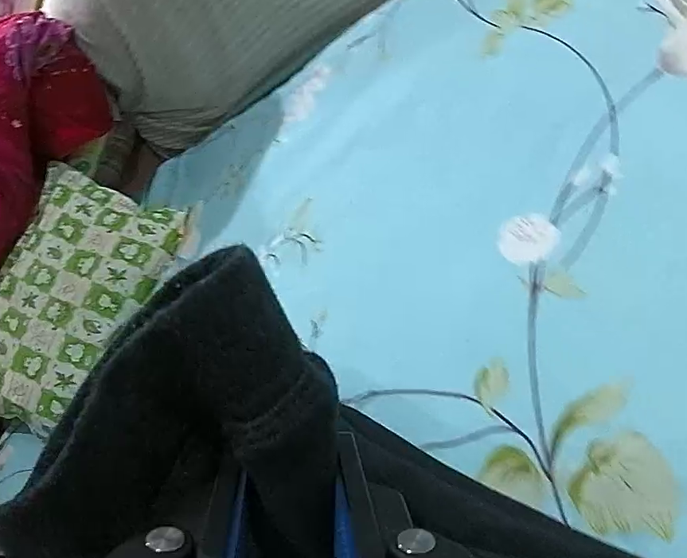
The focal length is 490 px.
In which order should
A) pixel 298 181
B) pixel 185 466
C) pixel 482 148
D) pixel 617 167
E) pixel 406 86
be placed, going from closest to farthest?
pixel 185 466 < pixel 617 167 < pixel 482 148 < pixel 406 86 < pixel 298 181

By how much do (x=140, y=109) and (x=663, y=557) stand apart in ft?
2.341

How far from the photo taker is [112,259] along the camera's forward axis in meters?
0.511

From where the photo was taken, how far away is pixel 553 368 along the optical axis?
16.1cm

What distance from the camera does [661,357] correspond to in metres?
0.134

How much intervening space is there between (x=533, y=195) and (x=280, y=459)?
167 mm

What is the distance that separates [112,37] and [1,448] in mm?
521

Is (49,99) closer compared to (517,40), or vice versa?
(517,40)

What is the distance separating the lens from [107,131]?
0.565m

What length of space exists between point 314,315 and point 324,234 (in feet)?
0.199

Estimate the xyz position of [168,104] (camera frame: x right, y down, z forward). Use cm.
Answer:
(-22.1, -23.2, 58.2)

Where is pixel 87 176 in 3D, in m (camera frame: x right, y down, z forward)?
(-0.344, -0.148, 0.595)

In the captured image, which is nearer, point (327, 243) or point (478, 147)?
point (478, 147)

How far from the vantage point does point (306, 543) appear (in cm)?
10.7

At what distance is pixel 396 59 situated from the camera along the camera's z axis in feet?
1.057

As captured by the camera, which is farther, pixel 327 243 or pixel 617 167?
pixel 327 243

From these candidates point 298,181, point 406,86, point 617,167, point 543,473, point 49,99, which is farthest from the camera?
point 49,99

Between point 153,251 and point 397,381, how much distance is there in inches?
15.91

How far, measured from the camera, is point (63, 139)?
1.710 feet

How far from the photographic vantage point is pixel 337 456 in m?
0.109

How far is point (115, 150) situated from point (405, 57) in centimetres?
50.8

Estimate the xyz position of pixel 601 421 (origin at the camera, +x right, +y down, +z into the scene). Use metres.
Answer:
(0.084, 0.043, 0.137)

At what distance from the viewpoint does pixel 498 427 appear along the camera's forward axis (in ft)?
0.538
